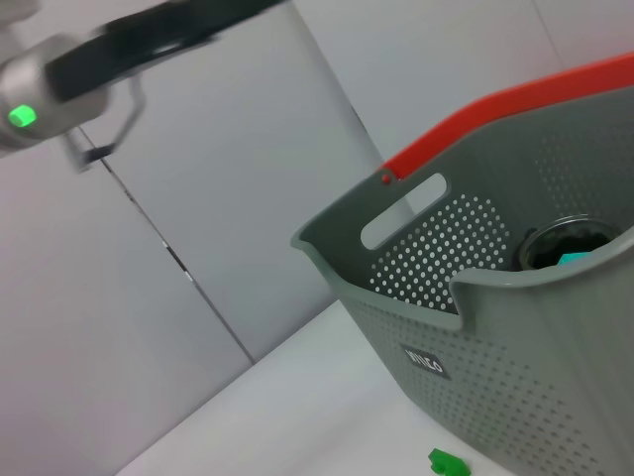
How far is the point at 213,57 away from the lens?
81.2 centimetres

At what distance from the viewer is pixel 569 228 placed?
50.0cm

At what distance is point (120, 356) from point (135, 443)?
0.397 ft

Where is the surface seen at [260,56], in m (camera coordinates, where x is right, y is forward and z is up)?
(-0.087, 0.836, 0.258)

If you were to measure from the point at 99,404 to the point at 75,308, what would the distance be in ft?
0.423

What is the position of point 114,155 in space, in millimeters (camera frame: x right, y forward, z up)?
(-265, 770, 110)

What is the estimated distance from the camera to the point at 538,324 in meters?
0.274

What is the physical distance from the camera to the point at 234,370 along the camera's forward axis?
2.786ft

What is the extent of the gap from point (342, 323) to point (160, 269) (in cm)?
25.2

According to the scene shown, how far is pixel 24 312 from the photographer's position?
739mm

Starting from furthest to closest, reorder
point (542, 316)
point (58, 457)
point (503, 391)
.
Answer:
point (58, 457)
point (503, 391)
point (542, 316)

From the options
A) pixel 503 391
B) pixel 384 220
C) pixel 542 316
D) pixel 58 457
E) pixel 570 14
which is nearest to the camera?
pixel 542 316

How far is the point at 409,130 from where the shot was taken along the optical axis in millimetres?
813

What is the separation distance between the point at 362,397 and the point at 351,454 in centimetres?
8.0

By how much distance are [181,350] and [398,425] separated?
1.239ft

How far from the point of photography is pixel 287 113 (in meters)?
0.855

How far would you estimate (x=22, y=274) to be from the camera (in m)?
0.734

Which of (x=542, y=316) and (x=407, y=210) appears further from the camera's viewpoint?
(x=407, y=210)

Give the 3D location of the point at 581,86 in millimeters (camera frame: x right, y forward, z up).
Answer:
(210, 492, 126)

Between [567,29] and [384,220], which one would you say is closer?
[567,29]

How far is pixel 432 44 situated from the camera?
26.96 inches

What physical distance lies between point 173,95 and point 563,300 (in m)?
0.654

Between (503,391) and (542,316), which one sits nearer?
(542,316)
